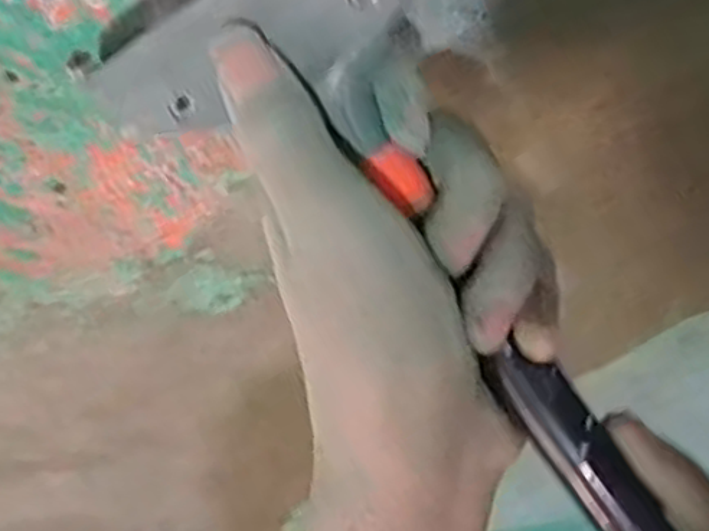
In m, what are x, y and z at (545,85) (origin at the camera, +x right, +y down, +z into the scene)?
(0.071, -0.067, 0.329)

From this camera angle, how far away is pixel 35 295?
366 mm

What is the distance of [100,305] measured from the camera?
0.38m

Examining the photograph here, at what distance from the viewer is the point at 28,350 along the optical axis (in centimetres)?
39.8

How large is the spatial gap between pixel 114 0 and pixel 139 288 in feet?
0.49

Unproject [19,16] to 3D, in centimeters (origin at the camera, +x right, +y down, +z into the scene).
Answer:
(-9.0, -6.8, 25.4)

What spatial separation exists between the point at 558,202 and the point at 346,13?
7.51 inches

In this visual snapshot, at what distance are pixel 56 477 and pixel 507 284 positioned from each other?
364 millimetres

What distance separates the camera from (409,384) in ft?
0.72

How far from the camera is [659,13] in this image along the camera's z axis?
1.022ft

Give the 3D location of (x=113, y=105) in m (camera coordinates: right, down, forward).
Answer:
(-0.068, -0.045, 0.263)

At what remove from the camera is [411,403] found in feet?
0.73

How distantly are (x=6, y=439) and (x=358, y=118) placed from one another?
309 millimetres

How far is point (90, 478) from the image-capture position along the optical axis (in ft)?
1.70

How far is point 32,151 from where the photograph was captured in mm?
300

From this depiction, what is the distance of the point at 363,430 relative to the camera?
0.737 feet
